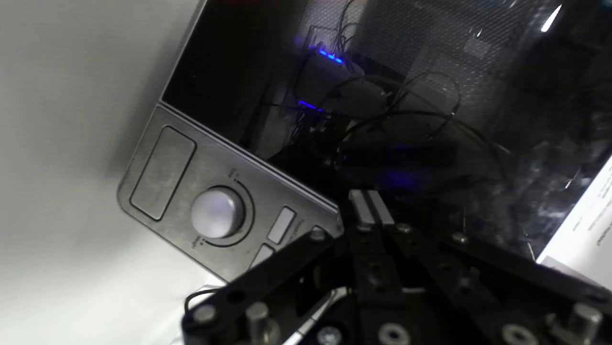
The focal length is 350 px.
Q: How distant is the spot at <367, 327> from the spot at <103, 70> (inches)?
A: My estimate is 8.0 in.
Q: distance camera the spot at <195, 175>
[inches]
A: Depth: 8.9 in.
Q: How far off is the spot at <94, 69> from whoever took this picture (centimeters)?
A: It's about 19.7 cm away.
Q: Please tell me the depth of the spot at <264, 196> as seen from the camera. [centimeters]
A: 21.4 cm from the camera.
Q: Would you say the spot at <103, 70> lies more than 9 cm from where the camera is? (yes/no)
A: Yes.
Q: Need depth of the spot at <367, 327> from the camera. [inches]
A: Close to 3.2 in.
